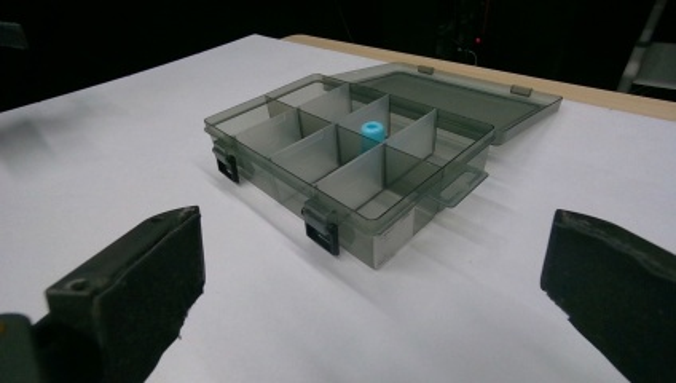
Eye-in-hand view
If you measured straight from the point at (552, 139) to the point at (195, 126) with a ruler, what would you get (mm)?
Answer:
approximately 353 mm
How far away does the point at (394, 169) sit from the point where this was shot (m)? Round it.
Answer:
approximately 0.24 m
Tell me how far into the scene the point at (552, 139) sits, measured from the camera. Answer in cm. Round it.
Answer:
approximately 29 cm
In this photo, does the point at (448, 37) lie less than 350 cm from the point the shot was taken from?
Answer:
yes
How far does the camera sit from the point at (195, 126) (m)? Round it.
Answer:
approximately 0.39 m
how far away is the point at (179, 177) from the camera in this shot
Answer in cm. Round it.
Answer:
approximately 31 cm
